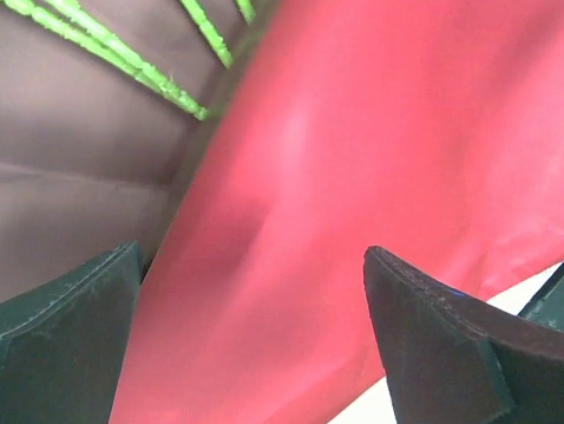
| closer one (pixel [500, 27], pixel [144, 19]) | pixel [144, 19] |
| estimated depth of pixel [294, 109] (centimeters) | 19.2 |
| distance to pixel [548, 112] minus distance to pixel [20, 161] (centimeters) | 6.0 |
| pixel [329, 141] z distance from camera (centimeters) | 20.6 |
| estimated depth of pixel [398, 73] (centimeters) | 20.9 |
| Distance (pixel [548, 112], pixel [329, 141]) (centimeters) | 12.6 |
